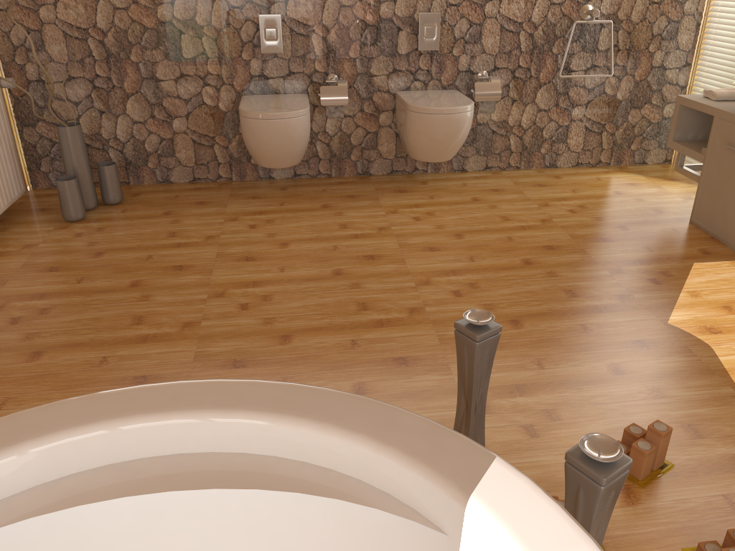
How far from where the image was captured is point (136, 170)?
372 cm

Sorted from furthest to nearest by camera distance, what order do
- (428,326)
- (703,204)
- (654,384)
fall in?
(703,204), (428,326), (654,384)

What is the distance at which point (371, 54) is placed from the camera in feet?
11.8

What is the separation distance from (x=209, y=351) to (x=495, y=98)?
233 centimetres

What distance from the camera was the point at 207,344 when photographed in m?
2.19

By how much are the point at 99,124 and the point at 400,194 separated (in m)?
1.74

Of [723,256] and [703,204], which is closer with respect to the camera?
[723,256]

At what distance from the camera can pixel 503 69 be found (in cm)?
373

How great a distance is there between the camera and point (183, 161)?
3.73 meters

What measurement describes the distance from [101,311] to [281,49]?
1849 mm

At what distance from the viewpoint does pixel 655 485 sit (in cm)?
160

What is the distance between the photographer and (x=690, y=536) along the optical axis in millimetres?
1454

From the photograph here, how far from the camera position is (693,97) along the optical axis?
10.5 ft

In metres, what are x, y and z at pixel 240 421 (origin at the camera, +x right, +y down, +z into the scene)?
(-0.15, 0.18, 0.77)

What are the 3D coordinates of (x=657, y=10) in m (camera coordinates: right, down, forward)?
(1.68, -1.54, 3.69)

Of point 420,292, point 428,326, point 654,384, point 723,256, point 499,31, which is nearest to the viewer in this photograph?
point 654,384

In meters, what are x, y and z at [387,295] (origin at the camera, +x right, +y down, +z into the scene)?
(0.08, 0.08, 2.52)

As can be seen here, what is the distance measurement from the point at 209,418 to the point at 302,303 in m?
1.69

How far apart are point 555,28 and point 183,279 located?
2.55 m

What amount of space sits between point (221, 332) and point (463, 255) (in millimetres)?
1155

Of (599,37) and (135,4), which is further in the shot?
(599,37)

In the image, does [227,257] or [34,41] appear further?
[34,41]

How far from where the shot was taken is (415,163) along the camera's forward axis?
3909 mm
